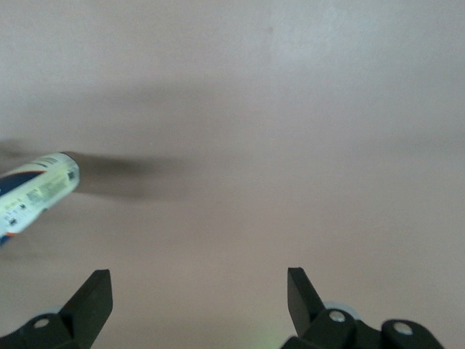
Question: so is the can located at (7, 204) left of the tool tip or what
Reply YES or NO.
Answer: YES

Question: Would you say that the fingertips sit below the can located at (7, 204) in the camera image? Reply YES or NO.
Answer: YES

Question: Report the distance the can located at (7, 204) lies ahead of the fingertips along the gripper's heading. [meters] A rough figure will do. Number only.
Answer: 0.19

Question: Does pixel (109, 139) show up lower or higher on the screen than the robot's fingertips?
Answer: higher

